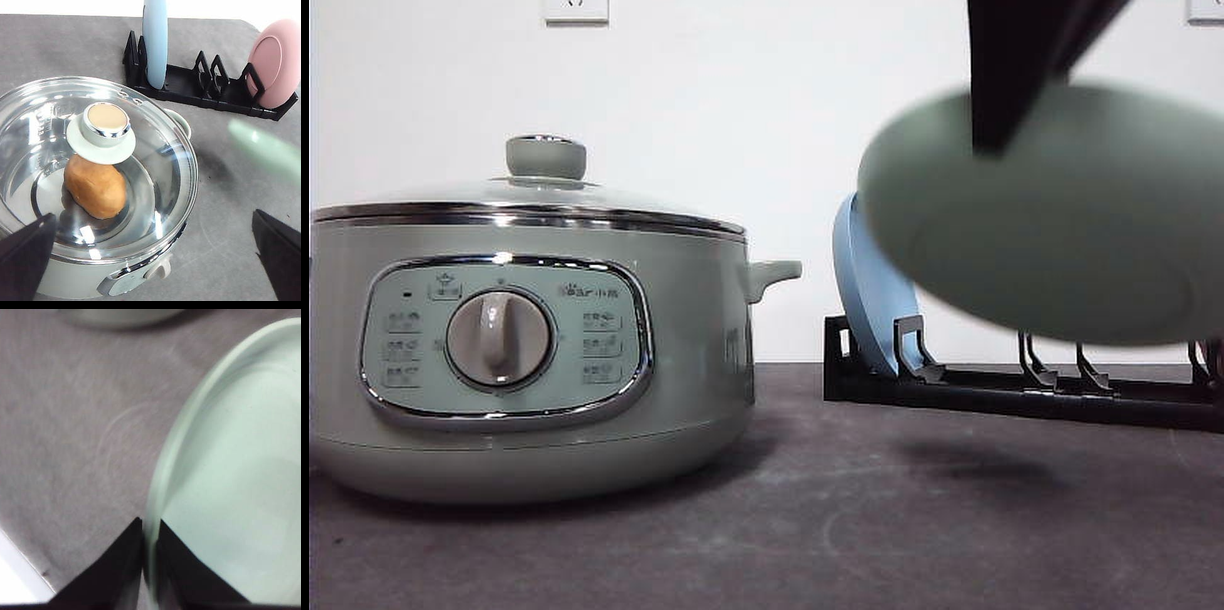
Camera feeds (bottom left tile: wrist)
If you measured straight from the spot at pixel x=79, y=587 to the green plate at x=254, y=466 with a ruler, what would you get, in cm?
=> 10.2 cm or so.
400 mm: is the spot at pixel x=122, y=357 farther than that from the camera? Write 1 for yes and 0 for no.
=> 0
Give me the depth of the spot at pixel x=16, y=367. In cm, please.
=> The camera is 26.7 cm from the spot at pixel x=16, y=367.
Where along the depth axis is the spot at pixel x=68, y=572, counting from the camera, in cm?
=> I'd estimate 27.9 cm.
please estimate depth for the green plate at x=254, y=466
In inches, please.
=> 5.6 in or so.
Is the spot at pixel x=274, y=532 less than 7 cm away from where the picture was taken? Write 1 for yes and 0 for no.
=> 0
